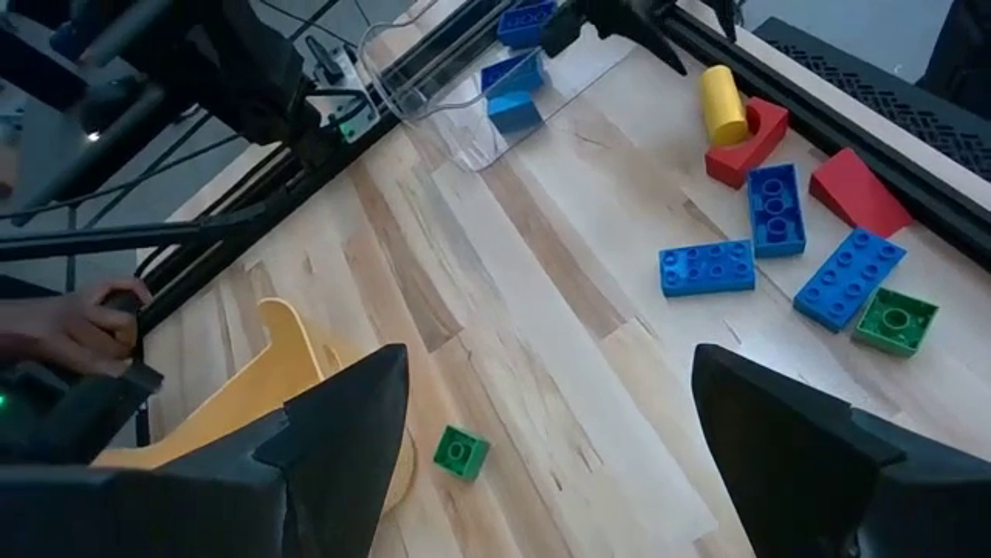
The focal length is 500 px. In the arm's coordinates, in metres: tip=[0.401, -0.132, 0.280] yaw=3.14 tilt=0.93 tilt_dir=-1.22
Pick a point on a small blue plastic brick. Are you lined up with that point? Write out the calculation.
Small blue plastic brick: pixel (864, 258)
Where the gripper would land if lowered straight down: (698, 488)
Gap right in the image ≈ 0.129 m
Gap up in the image ≈ 0.130 m
Image right, in the arm's axes = (cos(yaw), sin(yaw)) = (cos(3.14), sin(3.14)) = (-1.000, 0.002)
Image up, in the arm's axes = (-sin(yaw), cos(yaw)) = (-0.002, -1.000)
Move = gap right × image right + gap up × image up = 0.129 × (-1.000, 0.002) + 0.130 × (-0.002, -1.000) = (-0.129, -0.130) m
Goal = tip + move = (0.401, -0.132) + (-0.129, -0.130) = (0.272, -0.262) m
Length of the move = √((-0.129)² + (-0.130)²) = 0.183 m
Lined up (within 0.02 m)? 0.183 ≥ 0.02, so no
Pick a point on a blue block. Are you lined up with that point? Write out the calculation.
Blue block: pixel (771, 180)
Where the gripper would land if lowered straight down: (698, 488)
Gap right in the image ≈ 0.091 m
Gap up in the image ≈ 0.201 m
Image right, in the arm's axes = (cos(yaw), sin(yaw)) = (cos(3.14), sin(3.14)) = (-1.000, 0.002)
Image up, in the arm's axes = (-sin(yaw), cos(yaw)) = (-0.002, -1.000)
Move = gap right × image right + gap up × image up = 0.091 × (-1.000, 0.002) + 0.201 × (-0.002, -1.000) = (-0.091, -0.201) m
Goal = tip + move = (0.401, -0.132) + (-0.091, -0.201) = (0.310, -0.333) m
Length of the move = √((-0.091)² + (-0.201)²) = 0.221 m
Lined up (within 0.02 m)? 0.221 ≥ 0.02, so no
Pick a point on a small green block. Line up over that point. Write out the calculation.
Small green block: pixel (895, 320)
Where the gripper would land if lowered straight down: (698, 488)
Gap right in the image ≈ 0.135 m
Gap up in the image ≈ 0.089 m
Image right, in the arm's axes = (cos(yaw), sin(yaw)) = (cos(3.14), sin(3.14)) = (-1.000, 0.002)
Image up, in the arm's axes = (-sin(yaw), cos(yaw)) = (-0.002, -1.000)
Move = gap right × image right + gap up × image up = 0.135 × (-1.000, 0.002) + 0.089 × (-0.002, -1.000) = (-0.135, -0.089) m
Goal = tip + move = (0.401, -0.132) + (-0.135, -0.089) = (0.266, -0.221) m
Length of the move = √((-0.135)² + (-0.089)²) = 0.162 m
Already lined up (within 0.02 m)? 0.162 ≥ 0.02, so no
